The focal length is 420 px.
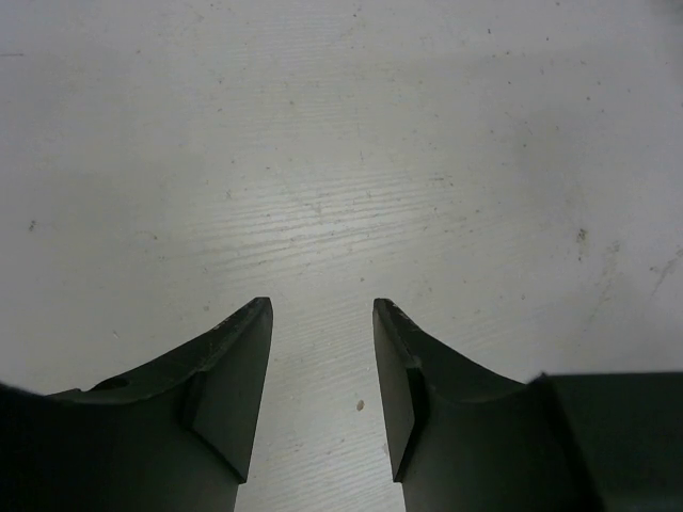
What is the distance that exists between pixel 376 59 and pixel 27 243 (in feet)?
0.73

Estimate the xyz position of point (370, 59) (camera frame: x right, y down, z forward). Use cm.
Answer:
(2.4, -12.9, 26.4)

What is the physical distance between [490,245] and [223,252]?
168mm

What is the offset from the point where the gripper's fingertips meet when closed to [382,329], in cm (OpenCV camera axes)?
(2.0, 0.5, -1.6)

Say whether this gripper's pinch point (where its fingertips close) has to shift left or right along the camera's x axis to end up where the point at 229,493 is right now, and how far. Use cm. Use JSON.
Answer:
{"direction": "left", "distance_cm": 2.0}

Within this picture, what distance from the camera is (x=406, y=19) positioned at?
276mm

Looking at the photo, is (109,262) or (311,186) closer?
(109,262)

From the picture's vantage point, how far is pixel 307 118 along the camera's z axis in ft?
0.81

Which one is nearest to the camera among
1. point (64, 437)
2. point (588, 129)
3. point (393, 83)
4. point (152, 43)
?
point (64, 437)

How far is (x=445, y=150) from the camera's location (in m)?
0.27

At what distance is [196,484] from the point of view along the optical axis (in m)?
0.08

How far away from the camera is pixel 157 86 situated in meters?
0.22

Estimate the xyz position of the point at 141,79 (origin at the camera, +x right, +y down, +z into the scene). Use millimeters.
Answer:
(-103, -98, 221)

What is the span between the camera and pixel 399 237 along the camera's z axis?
0.828 feet

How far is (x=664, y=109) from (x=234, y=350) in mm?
408

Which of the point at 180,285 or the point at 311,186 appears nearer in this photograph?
the point at 180,285

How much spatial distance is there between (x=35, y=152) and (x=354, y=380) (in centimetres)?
20.1

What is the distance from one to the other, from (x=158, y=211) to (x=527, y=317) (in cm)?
23.4

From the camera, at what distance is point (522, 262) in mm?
277

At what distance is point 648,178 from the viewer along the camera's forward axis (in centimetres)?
32.3

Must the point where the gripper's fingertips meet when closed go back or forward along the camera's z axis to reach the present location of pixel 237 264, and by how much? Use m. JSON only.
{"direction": "forward", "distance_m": 0.073}

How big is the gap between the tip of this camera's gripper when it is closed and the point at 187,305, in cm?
9.4

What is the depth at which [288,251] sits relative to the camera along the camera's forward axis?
0.760 ft

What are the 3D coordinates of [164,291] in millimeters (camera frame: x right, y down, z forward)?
(-86, 15, 210)

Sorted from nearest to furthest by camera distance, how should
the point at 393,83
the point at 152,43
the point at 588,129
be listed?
1. the point at 152,43
2. the point at 393,83
3. the point at 588,129

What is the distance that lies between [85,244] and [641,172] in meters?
0.39

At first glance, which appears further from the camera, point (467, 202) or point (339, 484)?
point (467, 202)
